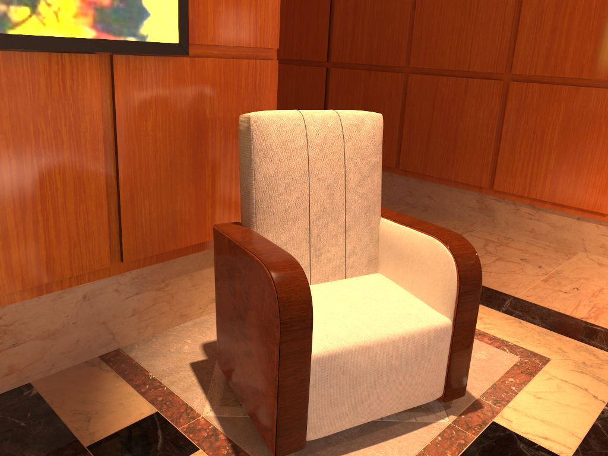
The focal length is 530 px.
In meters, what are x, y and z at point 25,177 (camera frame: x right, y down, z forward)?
(-0.87, -0.09, 1.65)

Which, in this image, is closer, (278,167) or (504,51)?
(278,167)

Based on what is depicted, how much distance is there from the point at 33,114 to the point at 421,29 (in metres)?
3.05

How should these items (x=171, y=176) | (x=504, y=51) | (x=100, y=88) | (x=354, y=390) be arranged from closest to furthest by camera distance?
(x=354, y=390)
(x=100, y=88)
(x=171, y=176)
(x=504, y=51)

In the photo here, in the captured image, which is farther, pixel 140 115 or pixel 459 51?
pixel 459 51

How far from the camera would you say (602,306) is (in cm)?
267

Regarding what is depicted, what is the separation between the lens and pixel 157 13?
1.77 meters

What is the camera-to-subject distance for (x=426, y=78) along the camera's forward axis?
13.0 ft

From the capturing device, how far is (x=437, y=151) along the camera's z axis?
13.1 ft

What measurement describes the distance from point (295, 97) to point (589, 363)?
137 inches

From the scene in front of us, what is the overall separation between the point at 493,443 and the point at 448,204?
101 inches

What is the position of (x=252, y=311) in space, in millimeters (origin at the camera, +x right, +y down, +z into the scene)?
(-154, 309, 1555)

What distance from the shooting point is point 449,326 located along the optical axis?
1.71 meters

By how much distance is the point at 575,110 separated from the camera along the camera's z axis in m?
3.28

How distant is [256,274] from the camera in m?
1.50

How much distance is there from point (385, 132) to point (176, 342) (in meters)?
2.72

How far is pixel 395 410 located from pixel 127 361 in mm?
1017

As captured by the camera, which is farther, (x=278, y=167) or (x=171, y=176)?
(x=171, y=176)

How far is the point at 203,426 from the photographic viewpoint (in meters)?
1.68

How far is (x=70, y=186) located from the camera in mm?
1756

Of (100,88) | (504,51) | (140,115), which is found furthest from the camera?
(504,51)

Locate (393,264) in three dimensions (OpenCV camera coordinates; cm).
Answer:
(33, 21, 194)

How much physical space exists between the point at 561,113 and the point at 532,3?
73cm
